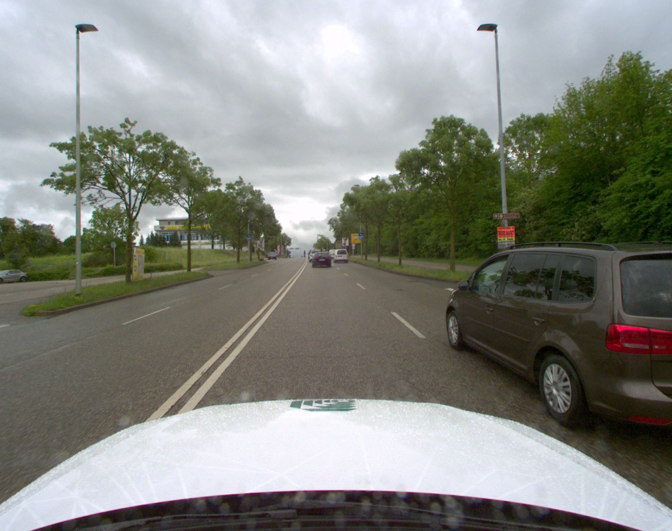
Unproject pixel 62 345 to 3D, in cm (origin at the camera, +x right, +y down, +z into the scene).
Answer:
(-499, 143, 705)

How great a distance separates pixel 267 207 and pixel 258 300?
34.2m

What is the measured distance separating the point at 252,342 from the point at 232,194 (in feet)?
136

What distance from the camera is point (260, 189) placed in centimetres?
4724

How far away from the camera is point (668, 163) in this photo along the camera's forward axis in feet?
48.6

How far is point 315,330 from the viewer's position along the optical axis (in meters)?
7.72

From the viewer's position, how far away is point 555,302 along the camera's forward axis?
3.76 m

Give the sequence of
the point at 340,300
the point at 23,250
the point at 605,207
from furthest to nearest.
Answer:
1. the point at 23,250
2. the point at 605,207
3. the point at 340,300

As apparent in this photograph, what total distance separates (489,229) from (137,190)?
76.5 ft

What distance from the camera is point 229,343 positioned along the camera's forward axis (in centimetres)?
665

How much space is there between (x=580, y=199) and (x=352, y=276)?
12.3m

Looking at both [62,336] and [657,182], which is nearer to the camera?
[62,336]

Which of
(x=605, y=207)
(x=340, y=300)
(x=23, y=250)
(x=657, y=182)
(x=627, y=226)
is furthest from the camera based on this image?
(x=23, y=250)

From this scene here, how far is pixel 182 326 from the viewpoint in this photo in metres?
8.43

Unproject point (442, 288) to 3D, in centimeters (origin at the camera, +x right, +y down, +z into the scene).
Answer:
(425, 90, 1629)

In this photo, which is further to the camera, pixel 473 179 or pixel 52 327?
pixel 473 179

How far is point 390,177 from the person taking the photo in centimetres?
3082

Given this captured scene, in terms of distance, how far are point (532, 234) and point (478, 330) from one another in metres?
21.1

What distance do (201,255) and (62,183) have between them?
42.2 metres

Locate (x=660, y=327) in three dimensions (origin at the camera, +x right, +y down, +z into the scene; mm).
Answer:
(2081, 388, 2690)

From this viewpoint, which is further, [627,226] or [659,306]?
[627,226]

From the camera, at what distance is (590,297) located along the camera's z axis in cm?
340

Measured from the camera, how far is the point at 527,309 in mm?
4160
